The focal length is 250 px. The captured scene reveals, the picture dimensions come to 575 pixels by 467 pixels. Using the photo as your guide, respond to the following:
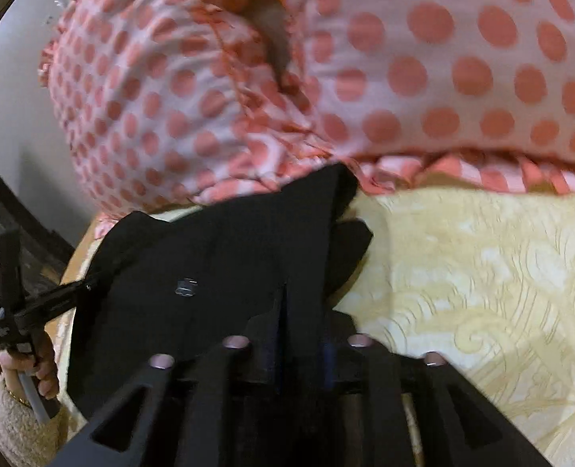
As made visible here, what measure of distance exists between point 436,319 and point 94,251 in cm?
55.5

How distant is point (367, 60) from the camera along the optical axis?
0.426 ft

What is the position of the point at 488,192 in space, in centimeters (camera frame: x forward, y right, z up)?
(13.4, 14.7, 3.0)

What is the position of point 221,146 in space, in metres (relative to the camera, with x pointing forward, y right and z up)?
(0.228, -0.067, 0.086)

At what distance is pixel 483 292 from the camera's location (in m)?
0.10

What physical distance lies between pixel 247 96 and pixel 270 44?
0.289 ft

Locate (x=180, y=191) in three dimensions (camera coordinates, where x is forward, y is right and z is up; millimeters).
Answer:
(269, -127, 50)

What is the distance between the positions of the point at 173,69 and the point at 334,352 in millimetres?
267

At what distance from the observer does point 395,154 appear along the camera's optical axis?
170mm

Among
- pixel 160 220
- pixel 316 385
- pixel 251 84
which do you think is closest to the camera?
pixel 316 385

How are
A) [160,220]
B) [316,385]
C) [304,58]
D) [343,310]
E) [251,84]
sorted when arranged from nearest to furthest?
[316,385] < [343,310] < [304,58] < [251,84] < [160,220]

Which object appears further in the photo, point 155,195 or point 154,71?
point 155,195

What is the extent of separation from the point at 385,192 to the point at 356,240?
0.198 ft

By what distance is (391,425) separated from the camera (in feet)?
0.14

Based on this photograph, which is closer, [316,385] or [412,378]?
[412,378]

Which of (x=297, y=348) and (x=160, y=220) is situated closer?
(x=297, y=348)

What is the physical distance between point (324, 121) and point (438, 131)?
9.6cm

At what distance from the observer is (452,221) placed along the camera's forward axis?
5.40 inches

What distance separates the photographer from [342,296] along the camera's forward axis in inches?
5.60

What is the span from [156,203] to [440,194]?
0.32 m

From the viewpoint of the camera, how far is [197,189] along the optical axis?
0.852 feet

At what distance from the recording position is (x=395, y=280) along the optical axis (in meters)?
0.13

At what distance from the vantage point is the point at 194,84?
0.648 feet
